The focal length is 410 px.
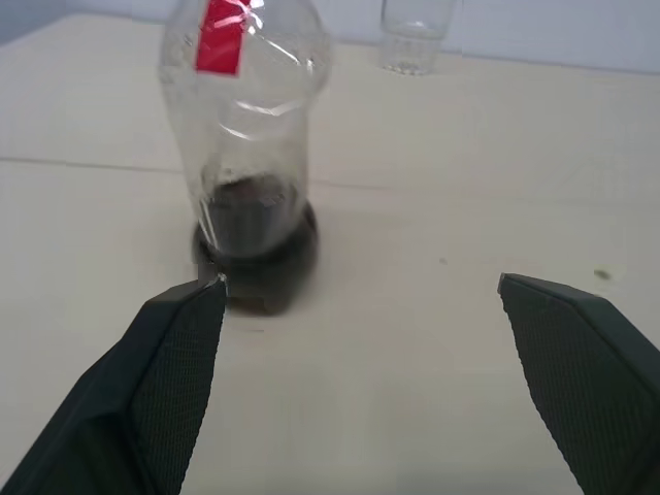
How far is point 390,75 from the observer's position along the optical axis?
473mm

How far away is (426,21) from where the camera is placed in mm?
460

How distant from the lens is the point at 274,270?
0.167 metres

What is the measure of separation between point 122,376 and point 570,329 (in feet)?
0.253

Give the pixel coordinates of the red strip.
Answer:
(220, 37)

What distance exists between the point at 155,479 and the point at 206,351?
0.027 metres

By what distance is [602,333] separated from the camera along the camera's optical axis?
6.8 cm

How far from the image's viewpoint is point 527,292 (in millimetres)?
90

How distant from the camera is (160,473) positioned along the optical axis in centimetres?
6.4

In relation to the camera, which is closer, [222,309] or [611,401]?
[611,401]

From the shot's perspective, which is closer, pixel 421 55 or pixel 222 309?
pixel 222 309

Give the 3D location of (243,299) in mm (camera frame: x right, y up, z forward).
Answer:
(-40, -23, 191)

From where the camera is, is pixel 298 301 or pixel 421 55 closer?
pixel 298 301

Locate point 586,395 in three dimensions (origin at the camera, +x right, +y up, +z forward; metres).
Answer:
(0.045, -0.025, 0.070)

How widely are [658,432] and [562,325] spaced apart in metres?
0.023

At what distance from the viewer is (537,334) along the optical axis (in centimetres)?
8.6

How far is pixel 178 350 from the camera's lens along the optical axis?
0.236 feet
